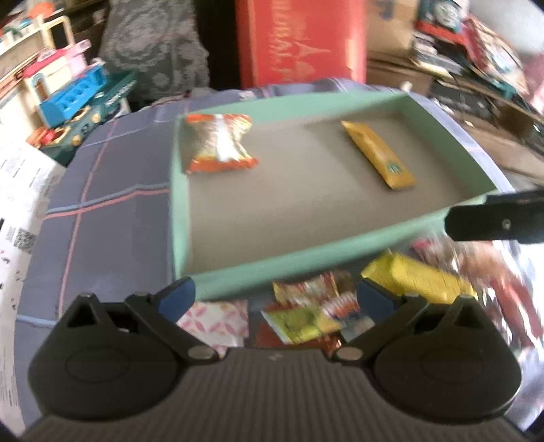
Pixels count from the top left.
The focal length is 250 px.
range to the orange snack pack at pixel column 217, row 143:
274 mm
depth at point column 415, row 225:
210 mm
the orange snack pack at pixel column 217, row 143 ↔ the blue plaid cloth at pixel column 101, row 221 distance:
184 mm
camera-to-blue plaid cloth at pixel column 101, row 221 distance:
274 mm
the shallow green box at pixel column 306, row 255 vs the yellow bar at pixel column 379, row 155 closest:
the shallow green box
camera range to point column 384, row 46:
619 mm
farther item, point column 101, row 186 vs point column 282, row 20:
point column 282, row 20
